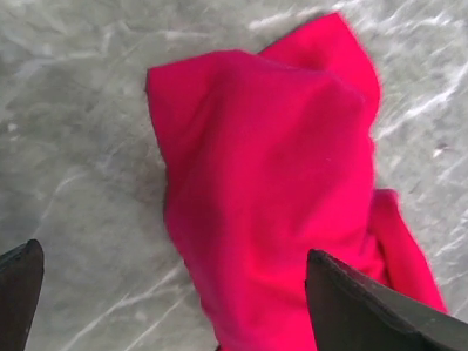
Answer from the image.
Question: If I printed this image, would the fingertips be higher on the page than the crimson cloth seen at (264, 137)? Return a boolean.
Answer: False

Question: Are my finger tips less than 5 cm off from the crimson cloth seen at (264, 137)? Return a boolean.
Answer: False

